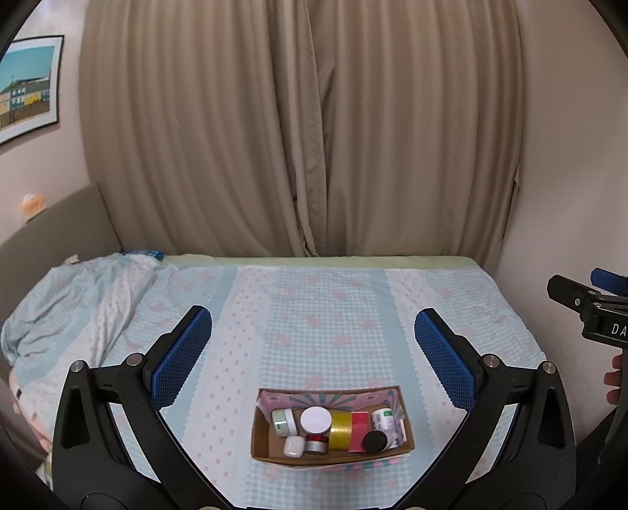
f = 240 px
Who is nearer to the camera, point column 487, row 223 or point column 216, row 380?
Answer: point column 216, row 380
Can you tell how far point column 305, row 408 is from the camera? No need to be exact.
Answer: 19 in
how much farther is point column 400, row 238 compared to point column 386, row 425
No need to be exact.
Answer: 23 in
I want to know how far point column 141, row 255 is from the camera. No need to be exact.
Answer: 35 in
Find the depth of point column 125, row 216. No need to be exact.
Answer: 38 in
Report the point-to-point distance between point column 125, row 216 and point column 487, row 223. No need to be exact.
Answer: 71 in
